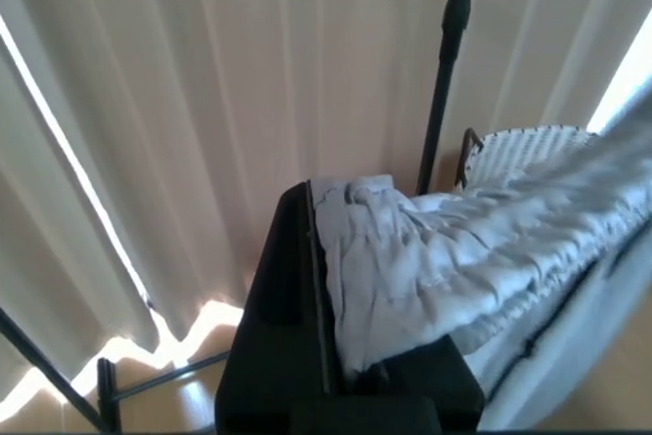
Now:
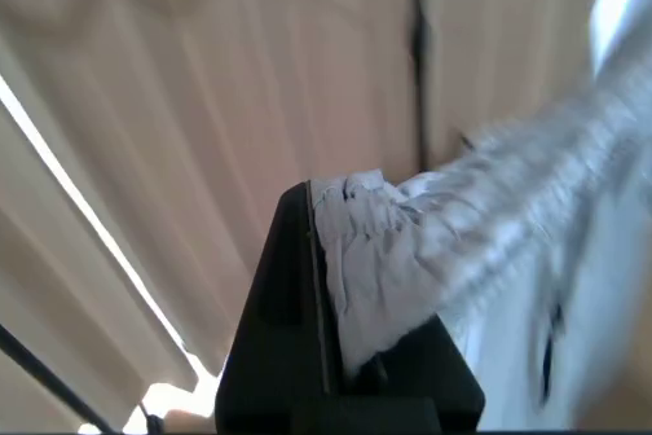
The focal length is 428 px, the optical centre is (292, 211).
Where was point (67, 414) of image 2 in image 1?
[19, 354]
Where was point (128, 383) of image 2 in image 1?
[87, 331]
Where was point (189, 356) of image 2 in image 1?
[154, 315]
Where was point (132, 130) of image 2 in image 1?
[128, 69]
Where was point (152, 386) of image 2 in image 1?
[111, 340]
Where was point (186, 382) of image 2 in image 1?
[148, 342]
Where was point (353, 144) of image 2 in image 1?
[359, 126]
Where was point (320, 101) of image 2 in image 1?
[333, 75]
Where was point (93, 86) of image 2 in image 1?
[92, 12]
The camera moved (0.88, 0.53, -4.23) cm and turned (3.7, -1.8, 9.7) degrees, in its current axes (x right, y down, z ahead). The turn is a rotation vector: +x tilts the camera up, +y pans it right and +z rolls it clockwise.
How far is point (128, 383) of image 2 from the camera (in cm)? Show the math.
Match in image 1: (87, 331)
Lens distortion: small
With the camera's turn undone = (87, 331) rotated by (-3.7, 1.8, -9.7) degrees = (124, 392)
Shift in y = 392 − 383 = 9 px, too small to triangulate
Depth ≈ 108.1 cm
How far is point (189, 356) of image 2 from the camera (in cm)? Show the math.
Match in image 1: (154, 315)
Lens distortion: small
With the camera's turn undone = (154, 315) rotated by (-3.7, 1.8, -9.7) degrees = (188, 365)
Shift in y = 365 − 356 = 9 px, too small to triangulate
Depth ≈ 108.1 cm
